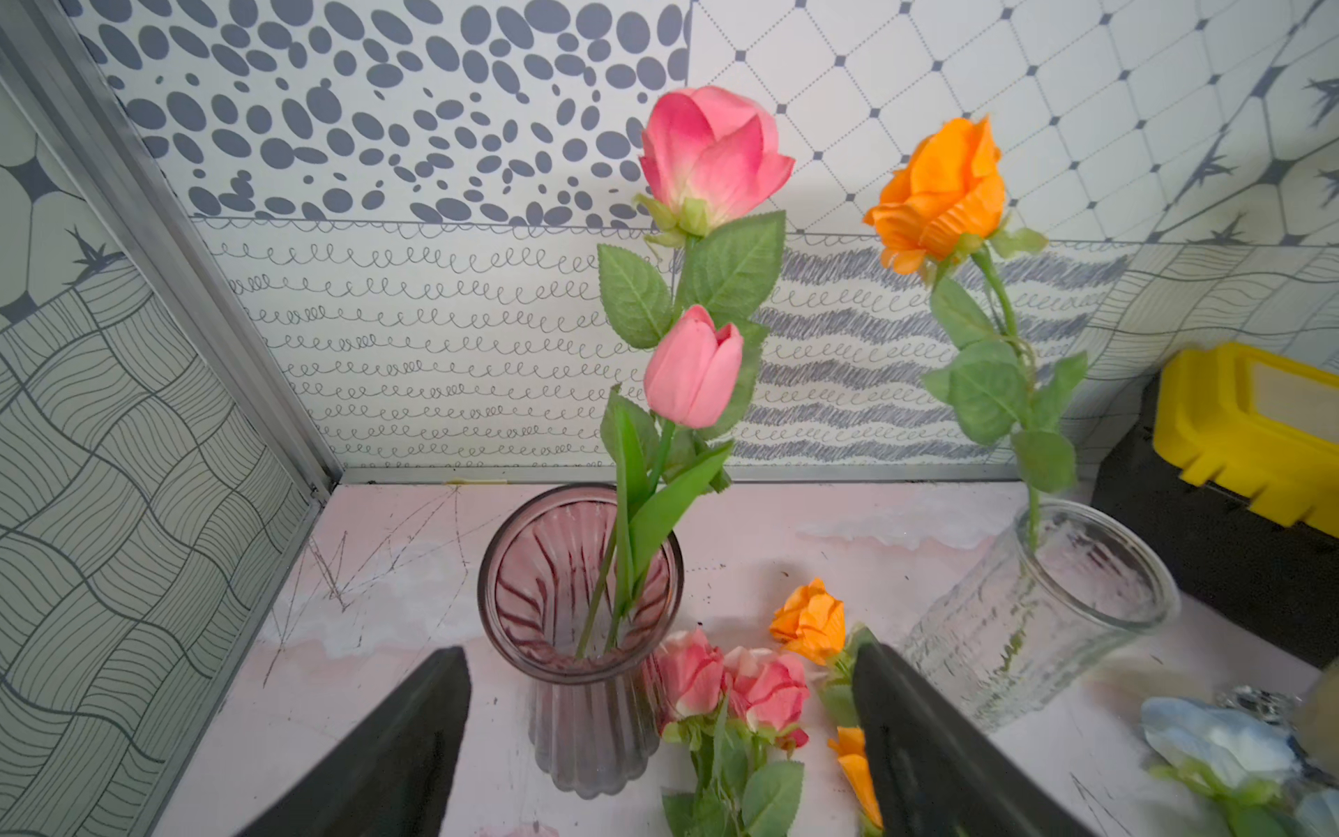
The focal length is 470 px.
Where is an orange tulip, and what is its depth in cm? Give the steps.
Position in the image: (941, 199)
Edge pixels: (915, 150), (958, 237)
Span in the image = √((958 − 915)² + (237 − 150)²) = 97 px
Real span ≈ 4.4 cm
Depth = focal length × real span / span in the image = 470 × 4.4 / 97 = 21.3 cm
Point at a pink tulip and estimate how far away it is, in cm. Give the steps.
Position in the image: (699, 356)
Edge pixels: (670, 419), (715, 329)
Span in the image = √((715 − 670)² + (419 − 329)²) = 101 px
Real span ≈ 3.9 cm
Depth = focal length × real span / span in the image = 470 × 3.9 / 101 = 18.1 cm
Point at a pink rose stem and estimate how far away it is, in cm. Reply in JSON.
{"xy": [607, 559], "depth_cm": 25.4}
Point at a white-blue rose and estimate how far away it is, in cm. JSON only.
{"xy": [1192, 730], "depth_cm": 33.5}
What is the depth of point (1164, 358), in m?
0.50
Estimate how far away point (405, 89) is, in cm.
31.7
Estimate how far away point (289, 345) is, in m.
0.44
